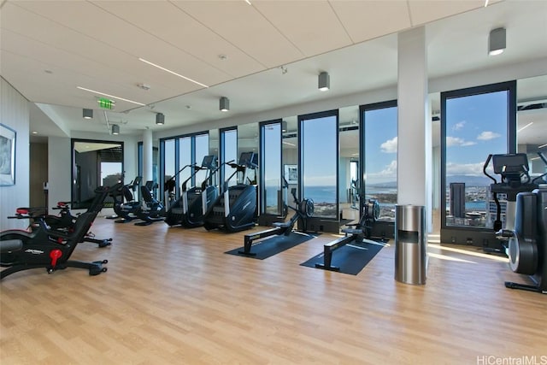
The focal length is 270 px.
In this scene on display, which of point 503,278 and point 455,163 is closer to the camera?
point 503,278

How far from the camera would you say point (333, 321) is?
7.84 ft

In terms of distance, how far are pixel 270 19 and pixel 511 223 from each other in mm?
4627

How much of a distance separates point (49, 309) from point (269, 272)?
2.42 metres

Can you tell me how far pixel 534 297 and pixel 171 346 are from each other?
3635mm

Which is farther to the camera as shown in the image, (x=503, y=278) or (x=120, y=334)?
(x=503, y=278)

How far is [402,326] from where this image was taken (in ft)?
7.54

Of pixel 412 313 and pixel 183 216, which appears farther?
pixel 183 216

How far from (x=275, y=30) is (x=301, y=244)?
13.0 feet

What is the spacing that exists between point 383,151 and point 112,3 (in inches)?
246

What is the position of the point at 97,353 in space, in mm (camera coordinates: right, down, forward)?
(-1271, 1237, 1962)

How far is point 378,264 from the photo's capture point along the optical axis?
13.6ft

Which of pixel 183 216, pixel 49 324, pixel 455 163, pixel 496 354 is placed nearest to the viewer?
pixel 496 354

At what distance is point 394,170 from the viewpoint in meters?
7.14

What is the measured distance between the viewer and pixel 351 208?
28.8ft

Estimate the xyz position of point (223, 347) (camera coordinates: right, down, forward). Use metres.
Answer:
(-0.37, 1.23, 2.02)

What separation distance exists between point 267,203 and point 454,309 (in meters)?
6.24

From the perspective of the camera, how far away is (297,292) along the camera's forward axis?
3051 millimetres

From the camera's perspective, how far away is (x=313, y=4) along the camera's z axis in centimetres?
256

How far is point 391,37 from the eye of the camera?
402 cm

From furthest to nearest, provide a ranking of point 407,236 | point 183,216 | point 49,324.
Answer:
1. point 183,216
2. point 407,236
3. point 49,324

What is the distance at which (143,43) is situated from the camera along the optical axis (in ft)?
10.7

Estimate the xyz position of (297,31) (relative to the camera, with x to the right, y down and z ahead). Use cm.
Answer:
(26, -170, 304)
